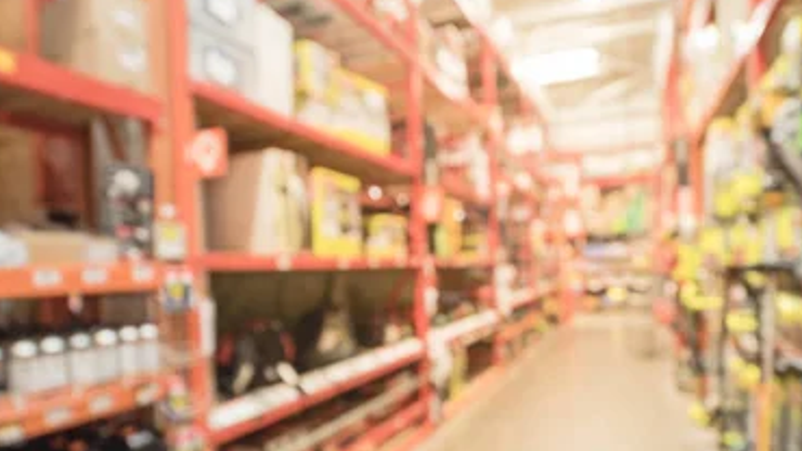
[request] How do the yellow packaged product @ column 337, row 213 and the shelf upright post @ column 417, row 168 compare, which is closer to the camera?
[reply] the yellow packaged product
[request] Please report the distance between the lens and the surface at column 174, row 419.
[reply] 1.65m
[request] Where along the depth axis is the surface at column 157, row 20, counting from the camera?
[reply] 1.67m
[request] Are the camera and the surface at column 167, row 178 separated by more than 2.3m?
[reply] no
